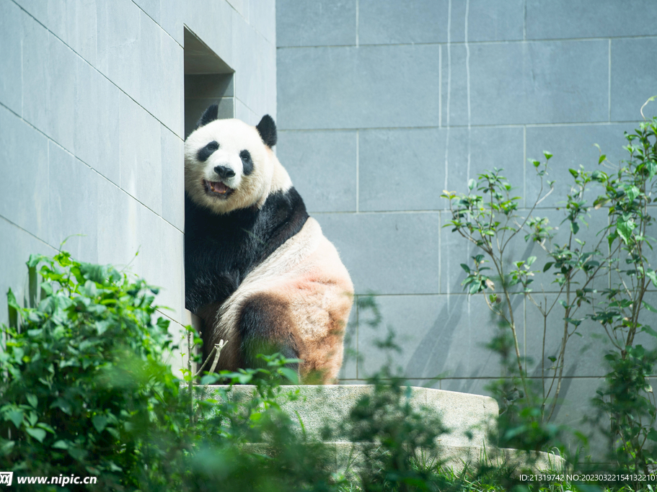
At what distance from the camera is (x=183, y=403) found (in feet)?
17.0

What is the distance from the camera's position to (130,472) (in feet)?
16.8

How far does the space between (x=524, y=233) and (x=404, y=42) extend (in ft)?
6.52

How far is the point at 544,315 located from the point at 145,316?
296 inches

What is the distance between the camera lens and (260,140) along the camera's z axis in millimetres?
10215

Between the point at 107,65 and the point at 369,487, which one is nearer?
the point at 369,487

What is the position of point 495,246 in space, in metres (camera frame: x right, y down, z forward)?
(1.41, 0.00, 13.28)

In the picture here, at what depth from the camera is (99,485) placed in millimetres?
4950

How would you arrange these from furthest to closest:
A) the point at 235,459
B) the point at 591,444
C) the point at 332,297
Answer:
1. the point at 591,444
2. the point at 332,297
3. the point at 235,459

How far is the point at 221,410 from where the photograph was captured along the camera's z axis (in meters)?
5.09

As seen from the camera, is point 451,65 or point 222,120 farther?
point 451,65

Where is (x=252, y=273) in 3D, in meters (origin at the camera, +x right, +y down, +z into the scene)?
(-0.47, 0.17, 9.69)

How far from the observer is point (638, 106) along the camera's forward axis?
13056 millimetres

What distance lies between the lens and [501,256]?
12.7 m

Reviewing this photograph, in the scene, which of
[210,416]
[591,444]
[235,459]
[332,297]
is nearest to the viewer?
[235,459]

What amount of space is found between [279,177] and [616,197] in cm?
287

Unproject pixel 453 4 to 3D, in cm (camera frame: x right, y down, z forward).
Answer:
(108, -208, 1348)

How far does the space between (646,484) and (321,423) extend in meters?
1.72

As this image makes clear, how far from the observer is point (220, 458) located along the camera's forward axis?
387 cm

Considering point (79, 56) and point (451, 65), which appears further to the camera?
point (451, 65)

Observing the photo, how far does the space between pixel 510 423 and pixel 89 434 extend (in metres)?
1.59

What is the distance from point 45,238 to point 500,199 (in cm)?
721

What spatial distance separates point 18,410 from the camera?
4.80m
